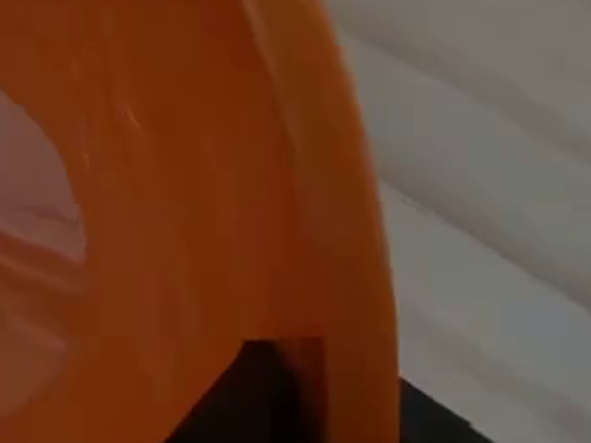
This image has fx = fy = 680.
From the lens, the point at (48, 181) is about 0.147 m away.
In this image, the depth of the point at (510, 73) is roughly 0.164 m.
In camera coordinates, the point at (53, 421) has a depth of 0.152 m.
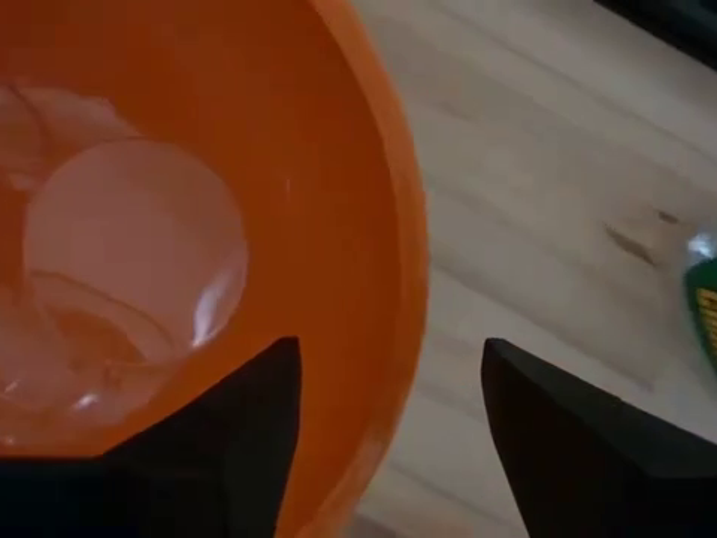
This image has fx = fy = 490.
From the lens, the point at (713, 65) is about 0.211 m away.
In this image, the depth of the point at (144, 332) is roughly 0.196 m.
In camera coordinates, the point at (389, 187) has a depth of 0.126 m.
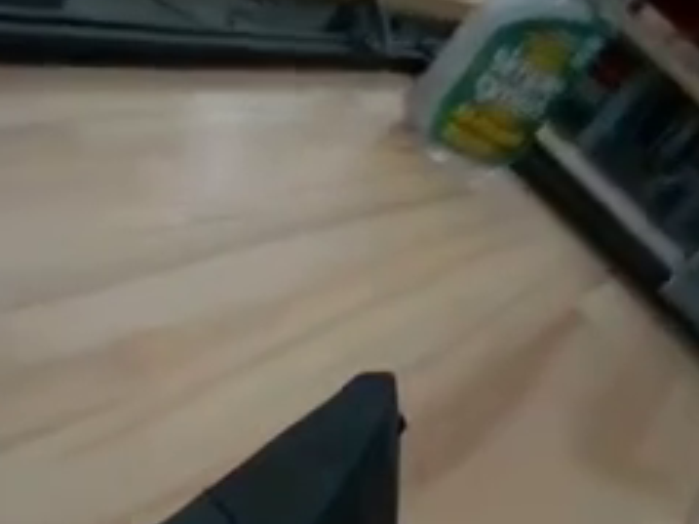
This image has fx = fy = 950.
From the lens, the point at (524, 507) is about 0.443 m away.
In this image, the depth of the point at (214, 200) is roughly 0.485 m.
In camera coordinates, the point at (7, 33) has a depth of 0.452 m.
